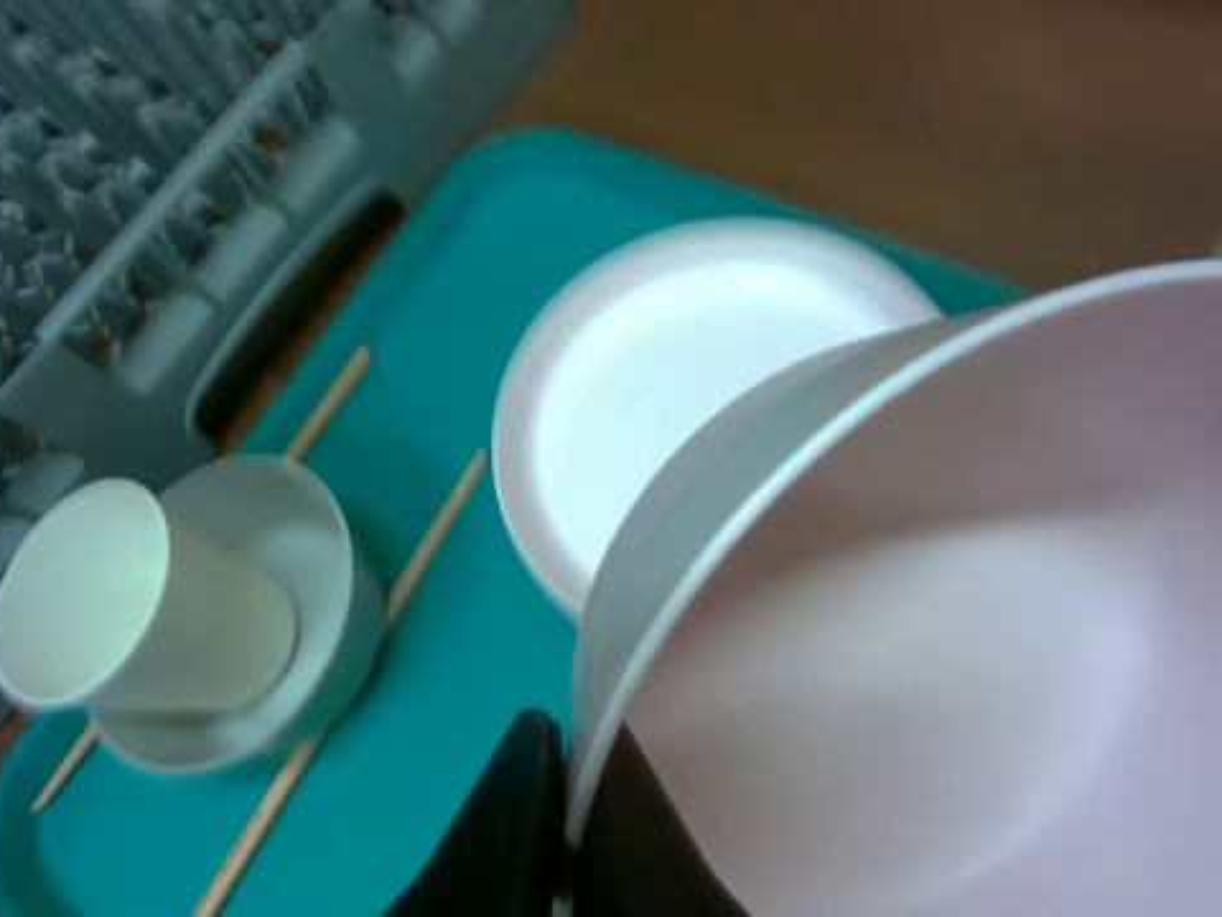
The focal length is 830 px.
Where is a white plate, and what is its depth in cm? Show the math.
Location: (721, 296)
Opposite edges: (503, 507), (832, 233)
Size in the image = √((832 - 503)² + (507 - 233)²) = 428 px
Actual size ≈ 17.7 cm
Depth = focal length × actual size / size in the image = 830 × 17.7 / 428 = 34.3 cm
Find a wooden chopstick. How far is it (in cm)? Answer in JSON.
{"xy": [350, 378], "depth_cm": 39.1}
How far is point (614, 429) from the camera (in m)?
0.349
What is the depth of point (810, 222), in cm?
37.1
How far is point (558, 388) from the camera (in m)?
0.357
